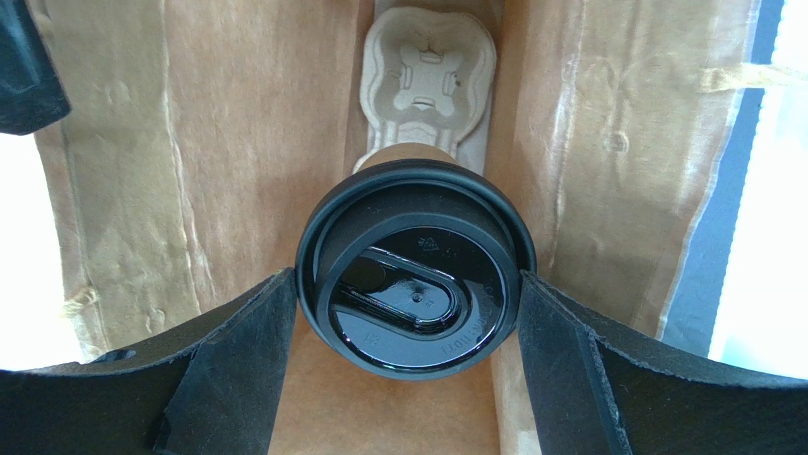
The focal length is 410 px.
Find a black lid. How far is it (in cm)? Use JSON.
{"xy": [416, 248], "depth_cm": 12.9}
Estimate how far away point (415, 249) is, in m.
0.130
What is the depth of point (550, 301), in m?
0.115
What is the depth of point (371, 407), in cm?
18.0
